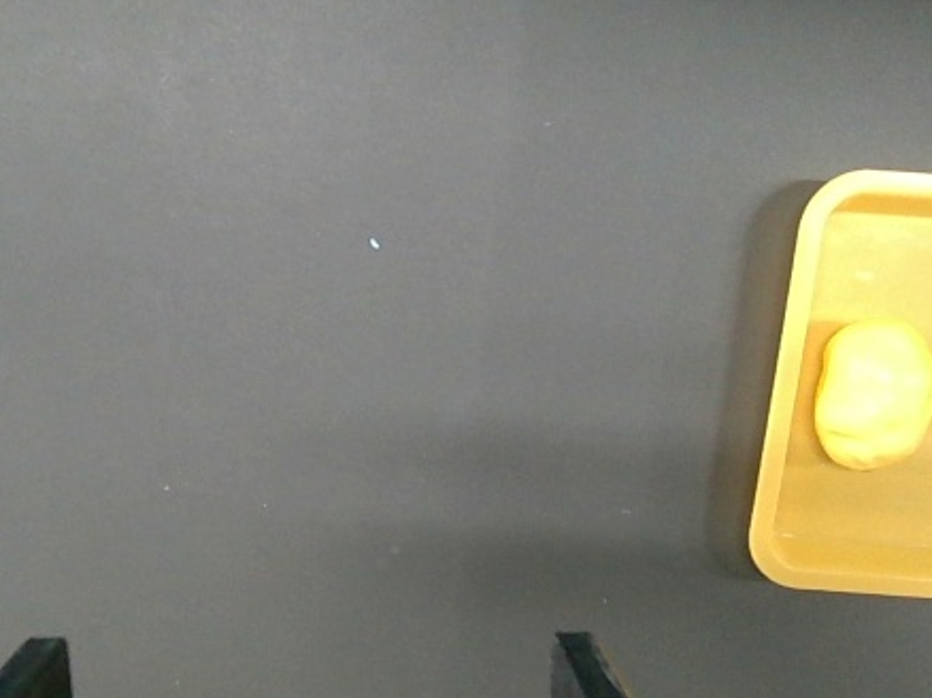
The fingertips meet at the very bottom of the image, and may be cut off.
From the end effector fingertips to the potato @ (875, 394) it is 446 mm.
